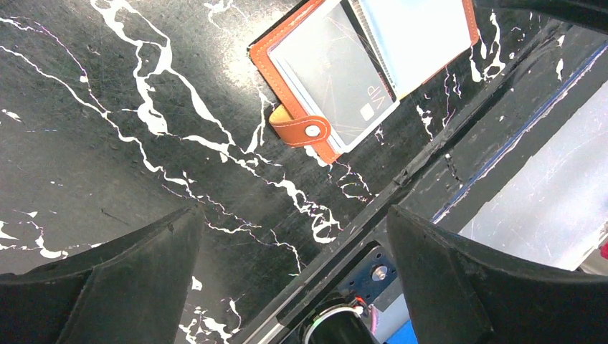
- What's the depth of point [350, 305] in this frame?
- Roughly 32.9 cm.
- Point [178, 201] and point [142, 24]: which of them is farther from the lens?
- Point [178, 201].
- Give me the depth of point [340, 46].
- Roughly 19.9 cm.
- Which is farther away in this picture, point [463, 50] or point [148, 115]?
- Point [463, 50].
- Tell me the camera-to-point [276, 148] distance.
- Roughly 22.4 cm.
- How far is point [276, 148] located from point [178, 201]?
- Roughly 7.6 cm.
